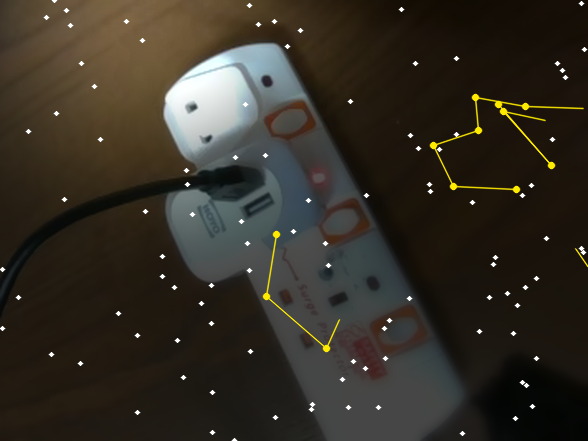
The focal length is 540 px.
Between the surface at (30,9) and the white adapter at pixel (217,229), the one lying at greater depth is the surface at (30,9).
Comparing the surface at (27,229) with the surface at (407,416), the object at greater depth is the surface at (27,229).
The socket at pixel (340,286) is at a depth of 25.5 centimetres.
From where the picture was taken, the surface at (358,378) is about 25.0 centimetres away.
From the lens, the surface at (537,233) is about 26.1 centimetres away.
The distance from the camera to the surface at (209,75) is 26.7 centimetres.
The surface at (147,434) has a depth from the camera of 30.5 centimetres.
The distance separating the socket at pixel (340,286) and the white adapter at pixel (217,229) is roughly 6.5 centimetres.
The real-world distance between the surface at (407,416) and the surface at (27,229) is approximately 25.1 centimetres.
